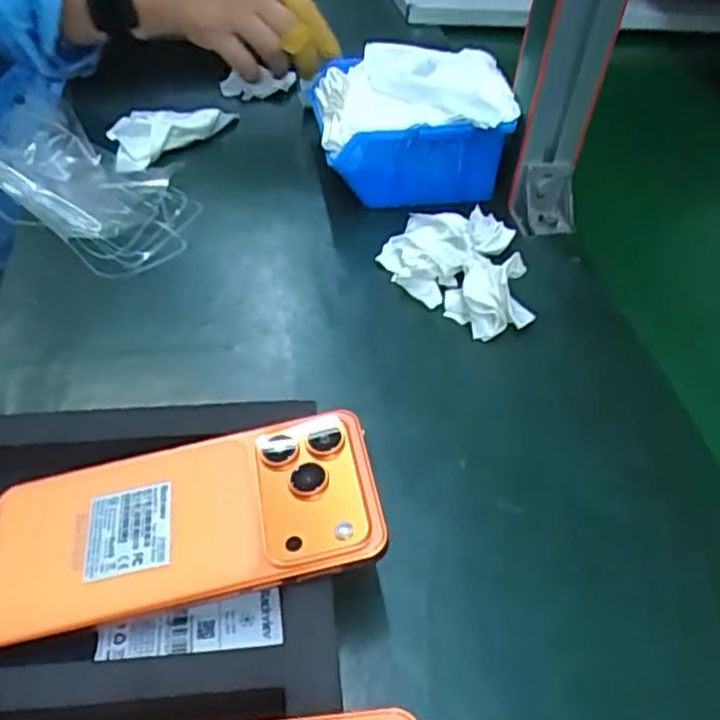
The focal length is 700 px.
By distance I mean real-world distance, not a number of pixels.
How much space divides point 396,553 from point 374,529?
54 mm

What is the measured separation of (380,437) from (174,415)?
110 millimetres

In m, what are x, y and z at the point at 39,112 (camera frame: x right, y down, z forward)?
(-0.235, -0.182, 0.512)

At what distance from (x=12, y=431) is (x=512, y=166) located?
37.5 cm

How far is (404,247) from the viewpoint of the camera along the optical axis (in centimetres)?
45.2

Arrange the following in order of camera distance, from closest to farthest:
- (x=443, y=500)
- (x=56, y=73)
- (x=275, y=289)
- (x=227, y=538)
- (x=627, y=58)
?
(x=227, y=538), (x=443, y=500), (x=275, y=289), (x=56, y=73), (x=627, y=58)

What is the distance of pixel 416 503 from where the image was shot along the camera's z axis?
344 millimetres

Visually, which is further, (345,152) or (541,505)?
(345,152)

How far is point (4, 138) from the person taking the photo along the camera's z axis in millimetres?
506

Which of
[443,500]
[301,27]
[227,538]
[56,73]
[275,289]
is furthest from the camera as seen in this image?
[56,73]

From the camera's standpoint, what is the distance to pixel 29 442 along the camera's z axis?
1.054 ft

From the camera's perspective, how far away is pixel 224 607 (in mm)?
286

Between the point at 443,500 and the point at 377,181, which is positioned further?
the point at 377,181

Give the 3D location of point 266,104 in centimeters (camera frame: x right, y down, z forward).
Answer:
(-8.4, -23.0, 62.8)

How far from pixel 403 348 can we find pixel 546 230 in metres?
0.157

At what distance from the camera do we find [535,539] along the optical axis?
13.05 inches

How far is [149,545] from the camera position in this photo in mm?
285

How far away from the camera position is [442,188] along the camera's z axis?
52.0 cm

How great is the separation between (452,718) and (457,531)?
3.34 inches

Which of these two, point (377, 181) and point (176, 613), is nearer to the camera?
point (176, 613)

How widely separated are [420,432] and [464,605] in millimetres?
98

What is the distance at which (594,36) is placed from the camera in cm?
44.8

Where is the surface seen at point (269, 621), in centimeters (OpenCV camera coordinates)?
(-3.7, 10.8, 28.8)
